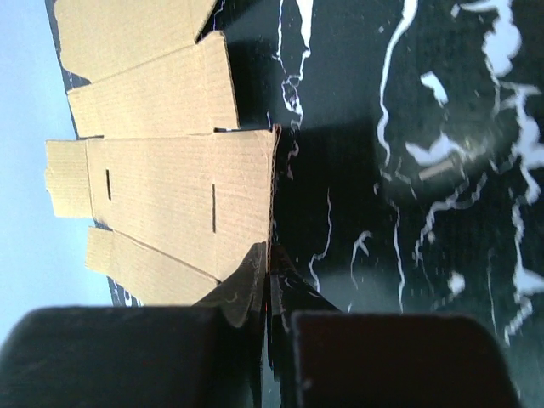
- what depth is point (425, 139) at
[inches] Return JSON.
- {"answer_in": 4.4}
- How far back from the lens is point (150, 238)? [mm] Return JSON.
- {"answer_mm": 266}
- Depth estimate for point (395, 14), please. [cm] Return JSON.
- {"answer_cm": 11.0}
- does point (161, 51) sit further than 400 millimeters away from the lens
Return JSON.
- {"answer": false}
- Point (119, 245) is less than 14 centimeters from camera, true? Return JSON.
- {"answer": false}
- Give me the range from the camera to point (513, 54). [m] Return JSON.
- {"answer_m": 0.091}
